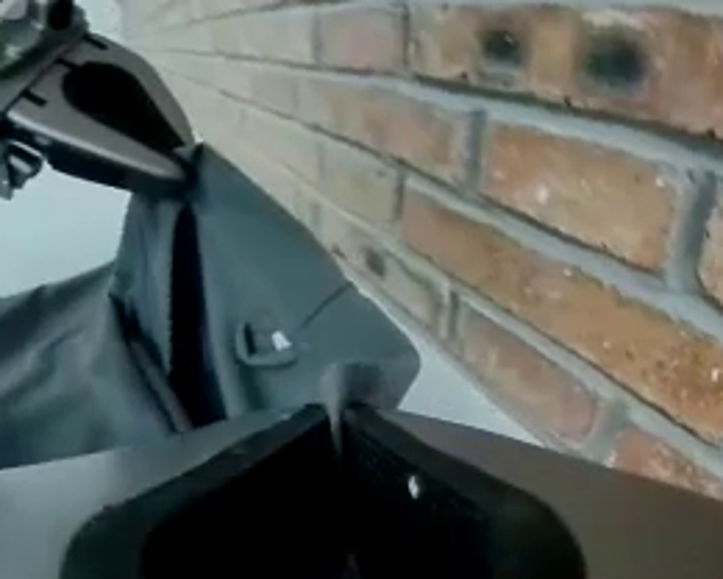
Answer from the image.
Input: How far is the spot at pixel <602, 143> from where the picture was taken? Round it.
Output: 6 inches.
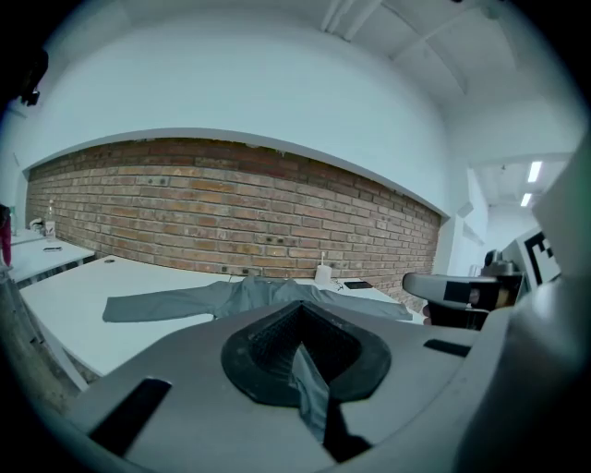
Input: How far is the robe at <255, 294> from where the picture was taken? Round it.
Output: 21 inches.
